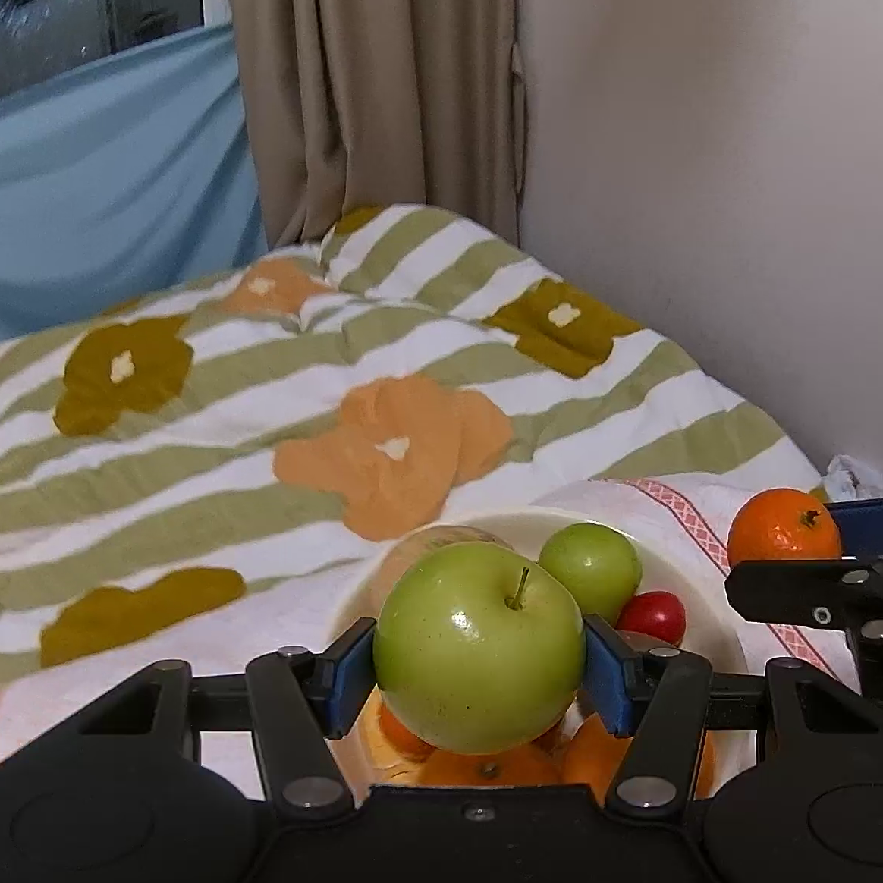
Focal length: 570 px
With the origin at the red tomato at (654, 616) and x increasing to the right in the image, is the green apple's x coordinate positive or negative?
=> negative
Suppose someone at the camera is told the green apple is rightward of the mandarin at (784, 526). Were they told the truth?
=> no
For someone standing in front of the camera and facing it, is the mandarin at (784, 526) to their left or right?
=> left
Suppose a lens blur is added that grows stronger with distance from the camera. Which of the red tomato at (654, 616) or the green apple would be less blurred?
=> the green apple
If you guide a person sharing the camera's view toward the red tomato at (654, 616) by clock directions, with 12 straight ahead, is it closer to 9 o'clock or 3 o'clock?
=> 3 o'clock
